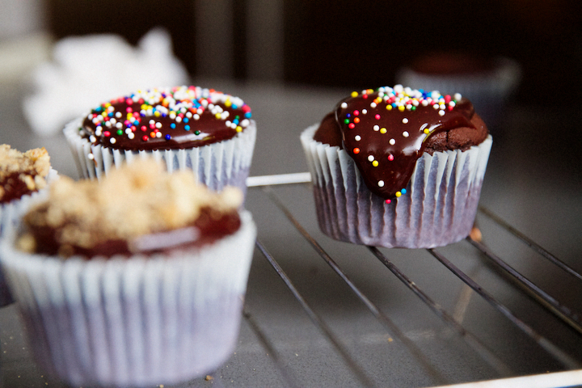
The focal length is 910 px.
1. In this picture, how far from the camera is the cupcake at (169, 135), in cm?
~33.0 centimetres.
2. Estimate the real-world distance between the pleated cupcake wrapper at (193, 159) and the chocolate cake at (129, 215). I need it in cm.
~9.6 centimetres.
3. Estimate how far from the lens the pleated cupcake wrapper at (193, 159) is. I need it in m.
~0.338 metres.
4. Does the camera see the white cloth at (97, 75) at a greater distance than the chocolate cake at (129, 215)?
Yes.
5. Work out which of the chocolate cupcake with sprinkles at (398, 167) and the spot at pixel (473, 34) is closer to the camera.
The chocolate cupcake with sprinkles at (398, 167).
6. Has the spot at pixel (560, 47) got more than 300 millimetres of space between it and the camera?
Yes.
